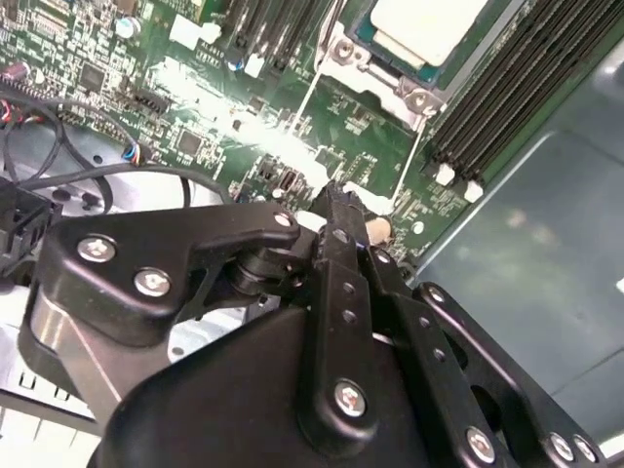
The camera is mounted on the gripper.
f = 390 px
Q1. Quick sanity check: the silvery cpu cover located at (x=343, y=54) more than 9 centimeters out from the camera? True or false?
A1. true

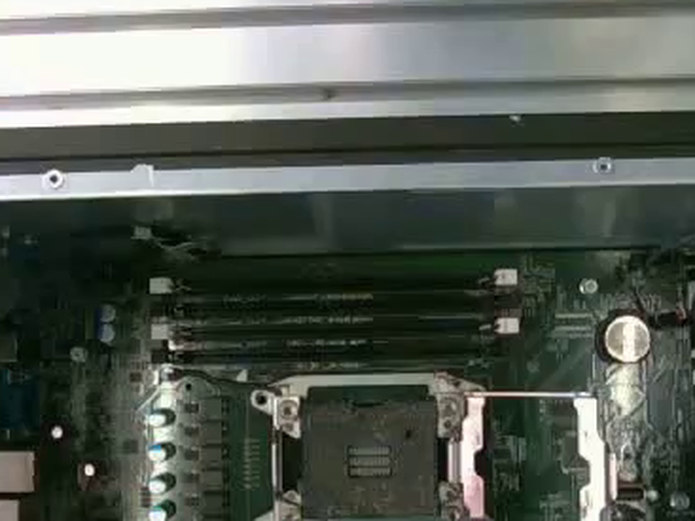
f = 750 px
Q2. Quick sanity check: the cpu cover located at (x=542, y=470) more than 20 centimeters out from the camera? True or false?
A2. true

